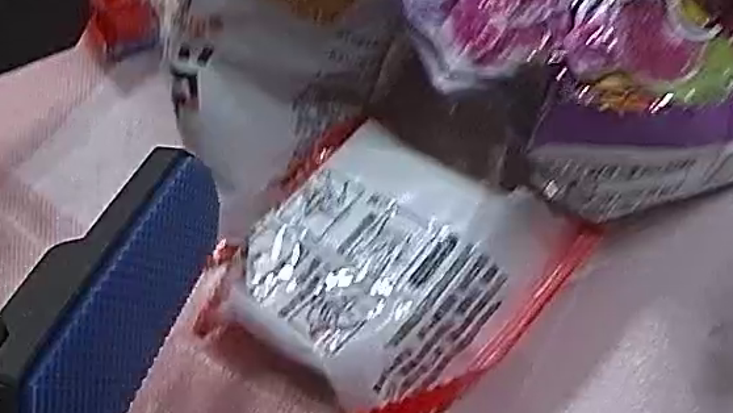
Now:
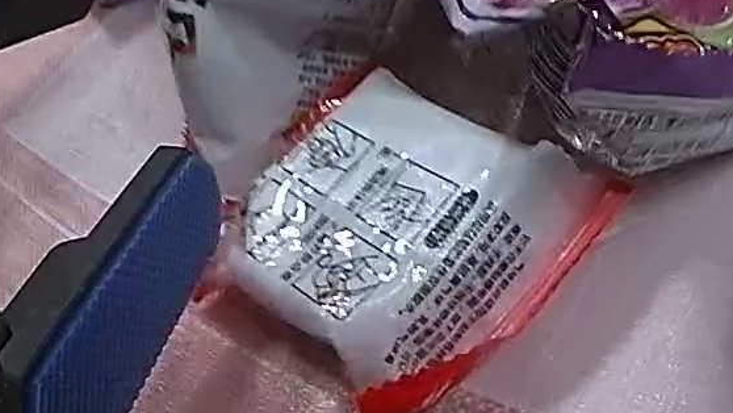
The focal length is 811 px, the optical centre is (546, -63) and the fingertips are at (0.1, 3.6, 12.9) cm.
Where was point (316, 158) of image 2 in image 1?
[310, 204]
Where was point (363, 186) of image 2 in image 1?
[353, 230]
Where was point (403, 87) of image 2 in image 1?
[392, 138]
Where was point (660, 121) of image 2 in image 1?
[622, 171]
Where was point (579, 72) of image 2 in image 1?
[544, 129]
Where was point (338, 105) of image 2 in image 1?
[331, 156]
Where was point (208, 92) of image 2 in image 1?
[210, 146]
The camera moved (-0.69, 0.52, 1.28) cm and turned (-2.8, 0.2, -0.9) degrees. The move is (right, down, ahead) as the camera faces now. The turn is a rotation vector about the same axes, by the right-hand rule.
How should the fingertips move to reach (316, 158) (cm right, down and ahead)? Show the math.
Match in image 1: (310, 204)
Lens distortion: too large to triangulate
Estimated depth: about 16.7 cm
Right of the camera: about -5.0 cm
Down from the camera: about 4.8 cm
Offset = (right, down, depth) - fingertips = (-5.0, 4.8, 16.7) - (0.1, 3.6, 12.9) = (-5.1, 1.2, 3.8) cm
Would closing now pinch that exact spot? no
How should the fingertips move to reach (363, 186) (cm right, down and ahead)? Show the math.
Match in image 1: (353, 230)
Lens distortion: too large to triangulate
Estimated depth: about 15.9 cm
Right of the camera: about -3.8 cm
Down from the camera: about 5.1 cm
Offset = (right, down, depth) - fingertips = (-3.8, 5.1, 15.9) - (0.1, 3.6, 12.9) = (-3.9, 1.5, 3.0) cm
Would closing now pinch that exact spot? no
